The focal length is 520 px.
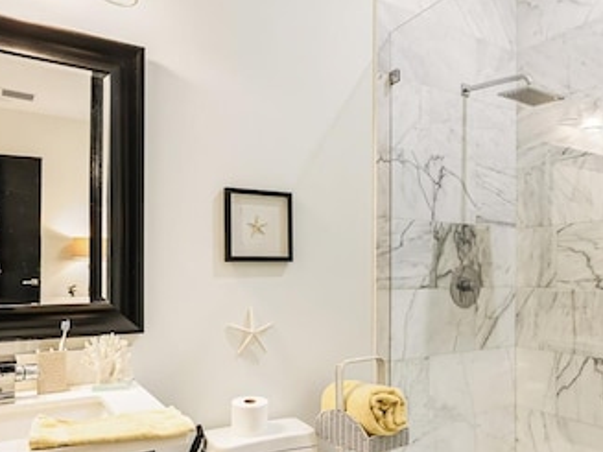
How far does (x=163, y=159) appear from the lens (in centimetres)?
183

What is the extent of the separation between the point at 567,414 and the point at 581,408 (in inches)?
4.0

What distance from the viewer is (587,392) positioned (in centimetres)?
176

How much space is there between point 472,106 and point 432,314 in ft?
3.19

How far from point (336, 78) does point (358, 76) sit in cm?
12

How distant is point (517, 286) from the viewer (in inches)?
86.4

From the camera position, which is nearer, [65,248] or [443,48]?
[65,248]

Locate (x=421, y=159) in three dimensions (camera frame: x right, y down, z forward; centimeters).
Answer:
(54, -29, 233)

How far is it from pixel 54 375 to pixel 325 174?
3.87ft

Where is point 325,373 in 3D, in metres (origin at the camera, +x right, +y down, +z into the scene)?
(0.10, 0.60, 2.07)

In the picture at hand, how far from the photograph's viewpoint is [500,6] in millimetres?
2649

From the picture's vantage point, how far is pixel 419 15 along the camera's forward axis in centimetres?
241

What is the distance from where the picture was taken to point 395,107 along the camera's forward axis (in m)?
2.32

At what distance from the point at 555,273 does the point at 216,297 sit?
1.30 meters

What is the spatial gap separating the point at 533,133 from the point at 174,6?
1.45m

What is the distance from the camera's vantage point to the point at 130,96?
178 centimetres

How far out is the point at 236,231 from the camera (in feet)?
6.25

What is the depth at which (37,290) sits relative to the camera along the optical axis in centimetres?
164

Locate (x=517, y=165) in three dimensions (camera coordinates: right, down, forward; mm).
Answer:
(935, -258, 2202)

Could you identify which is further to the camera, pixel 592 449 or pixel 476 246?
pixel 476 246

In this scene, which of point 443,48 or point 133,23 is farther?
point 443,48
